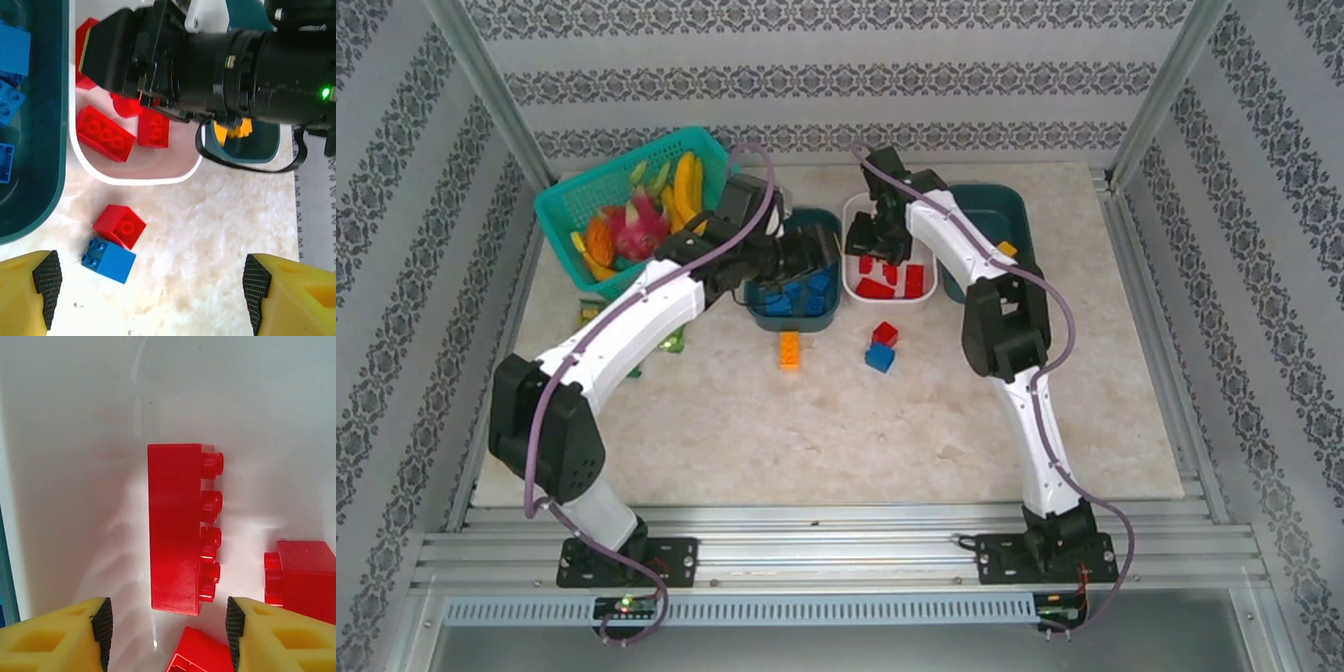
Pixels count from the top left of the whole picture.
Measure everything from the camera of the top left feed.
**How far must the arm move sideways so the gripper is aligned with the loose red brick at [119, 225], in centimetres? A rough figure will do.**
3cm left

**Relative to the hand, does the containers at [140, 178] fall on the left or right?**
left

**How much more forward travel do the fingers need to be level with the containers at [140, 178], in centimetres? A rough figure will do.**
~18cm

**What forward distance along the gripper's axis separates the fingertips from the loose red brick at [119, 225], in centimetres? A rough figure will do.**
~16cm

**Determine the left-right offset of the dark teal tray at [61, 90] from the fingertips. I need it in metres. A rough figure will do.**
0.07m left

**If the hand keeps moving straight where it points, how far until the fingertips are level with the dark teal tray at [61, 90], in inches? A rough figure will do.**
~6in

